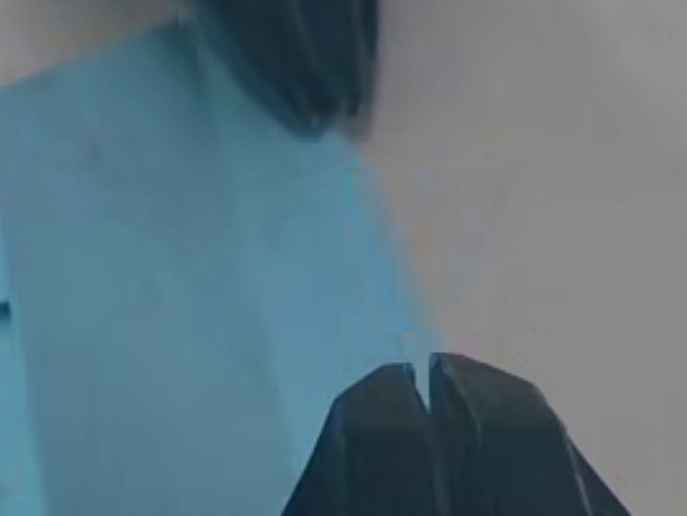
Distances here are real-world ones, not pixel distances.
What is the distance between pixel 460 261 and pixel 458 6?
2.12 inches

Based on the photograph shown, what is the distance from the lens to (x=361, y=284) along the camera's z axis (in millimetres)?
148

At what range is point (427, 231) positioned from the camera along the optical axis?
0.156 metres

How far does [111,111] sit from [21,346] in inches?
1.67

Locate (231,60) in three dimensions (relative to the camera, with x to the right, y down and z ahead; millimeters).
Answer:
(-18, -32, 165)

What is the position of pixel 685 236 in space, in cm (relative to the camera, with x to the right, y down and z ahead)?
(5.5, -0.3, 16.1)

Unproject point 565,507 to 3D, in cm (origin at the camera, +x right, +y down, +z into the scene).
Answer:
(1.5, 1.7, 6.9)

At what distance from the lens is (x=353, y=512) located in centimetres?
6.8

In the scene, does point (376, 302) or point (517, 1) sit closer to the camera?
point (376, 302)

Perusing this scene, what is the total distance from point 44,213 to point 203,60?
3.7 cm

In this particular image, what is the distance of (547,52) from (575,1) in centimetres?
1.5

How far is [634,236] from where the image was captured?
0.526 ft

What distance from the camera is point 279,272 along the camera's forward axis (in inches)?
6.00

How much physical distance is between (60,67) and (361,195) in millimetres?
54

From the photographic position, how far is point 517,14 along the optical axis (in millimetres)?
183

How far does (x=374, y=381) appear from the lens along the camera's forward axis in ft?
0.289

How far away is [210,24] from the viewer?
0.169 meters

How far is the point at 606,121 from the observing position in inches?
6.79

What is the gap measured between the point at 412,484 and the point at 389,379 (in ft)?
0.067
